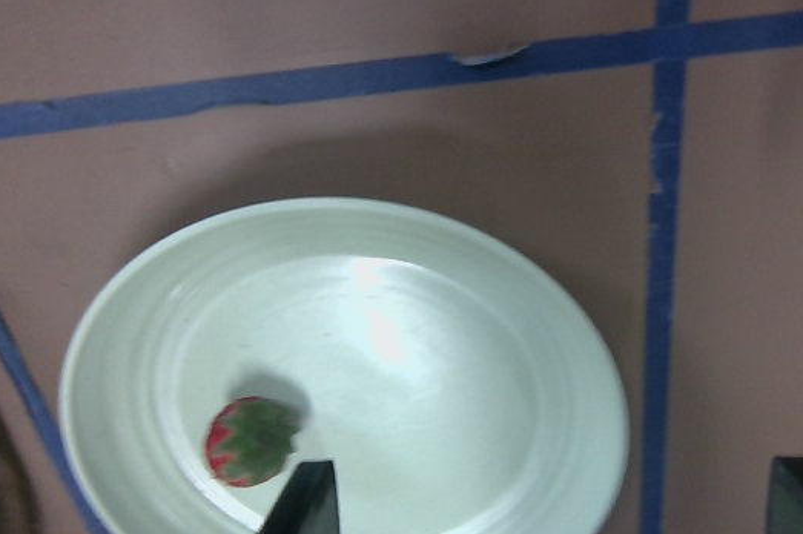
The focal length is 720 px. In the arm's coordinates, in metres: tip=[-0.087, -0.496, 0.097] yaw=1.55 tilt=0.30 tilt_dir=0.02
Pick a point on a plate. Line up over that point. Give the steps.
Plate: at (441, 369)
Where the gripper would land: (535, 296)
Offset right in the image ≈ -0.033 m
Offset up in the image ≈ -0.036 m
Image right, in the arm's axes = (cos(yaw), sin(yaw)) = (cos(1.55), sin(1.55)) = (0.021, 1.000)
Image up, in the arm's axes = (-sin(yaw), cos(yaw)) = (-1.000, 0.021)
Move = offset right × image right + offset up × image up = -0.033 × (0.021, 1.000) + (-0.036) × (-1.000, 0.021) = (0.035, -0.034) m
Goal = tip + move = (-0.087, -0.496) + (0.035, -0.034) = (-0.052, -0.530) m
Distance to move = √(0.035² + (-0.034)²) = 0.049 m
Already lined up (within 0.02 m)? 0.049 ≥ 0.02, so no
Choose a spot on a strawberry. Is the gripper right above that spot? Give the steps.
Strawberry: at (249, 438)
Where the gripper would land: (535, 296)
Offset right in the image ≈ -0.099 m
Offset up in the image ≈ -0.048 m
Image right, in the arm's axes = (cos(yaw), sin(yaw)) = (cos(1.55), sin(1.55)) = (0.021, 1.000)
Image up, in the arm's axes = (-sin(yaw), cos(yaw)) = (-1.000, 0.021)
Move = offset right × image right + offset up × image up = -0.099 × (0.021, 1.000) + (-0.048) × (-1.000, 0.021) = (0.046, -0.100) m
Goal = tip + move = (-0.087, -0.496) + (0.046, -0.100) = (-0.041, -0.596) m
Distance to move = √(0.046² + (-0.100)²) = 0.110 m
Lined up (within 0.02 m)? 0.110 ≥ 0.02, so no
